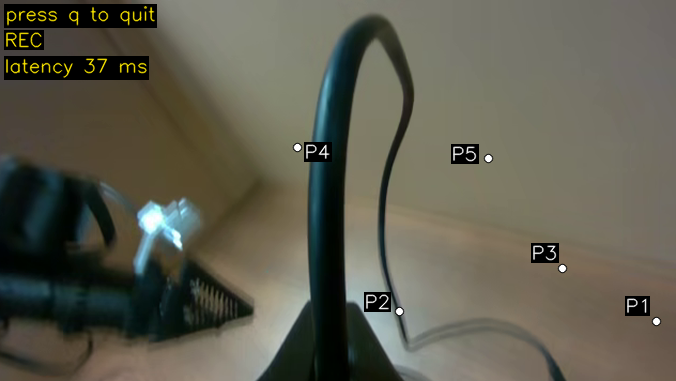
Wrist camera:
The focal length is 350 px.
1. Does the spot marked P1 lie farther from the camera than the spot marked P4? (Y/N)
N
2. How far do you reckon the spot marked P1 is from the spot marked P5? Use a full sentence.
The straight-line distance between the spot marked P1 and the spot marked P5 is 0.302 metres.
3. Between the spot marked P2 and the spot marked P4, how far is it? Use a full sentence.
The estimated distance from the spot marked P2 to the spot marked P4 is 0.432 metres.
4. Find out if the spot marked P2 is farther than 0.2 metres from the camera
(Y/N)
Y
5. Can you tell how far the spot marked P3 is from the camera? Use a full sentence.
From the viewpoint of this photo, the spot marked P3 is 0.556 metres away.
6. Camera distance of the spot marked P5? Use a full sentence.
From the viewpoint of this photo, the spot marked P5 is 0.534 metres away.
